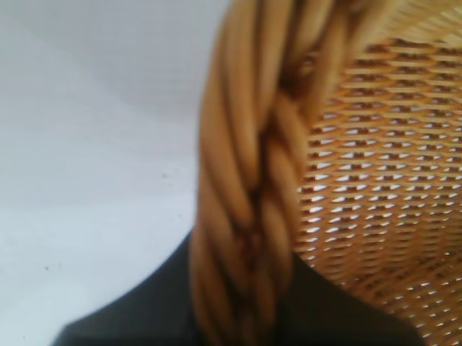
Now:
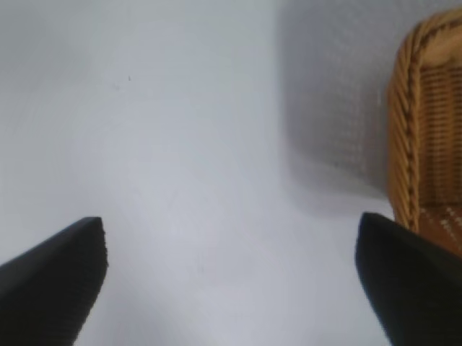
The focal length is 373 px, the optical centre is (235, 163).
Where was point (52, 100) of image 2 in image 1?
out of view
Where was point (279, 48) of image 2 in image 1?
out of view
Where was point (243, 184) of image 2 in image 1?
[4, 179]
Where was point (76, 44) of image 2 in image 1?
out of view
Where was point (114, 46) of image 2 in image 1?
out of view
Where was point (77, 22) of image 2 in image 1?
out of view
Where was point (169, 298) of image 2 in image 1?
out of view
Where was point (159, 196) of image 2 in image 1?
out of view
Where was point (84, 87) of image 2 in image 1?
out of view
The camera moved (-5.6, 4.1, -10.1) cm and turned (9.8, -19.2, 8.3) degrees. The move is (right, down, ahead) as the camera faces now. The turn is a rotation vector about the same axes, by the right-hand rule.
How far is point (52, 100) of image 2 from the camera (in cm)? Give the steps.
In image 1: out of view, so can't triangulate
Depth ≈ 31.9 cm
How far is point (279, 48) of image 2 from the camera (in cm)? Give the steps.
In image 1: out of view, so can't triangulate
Depth ≈ 31.5 cm
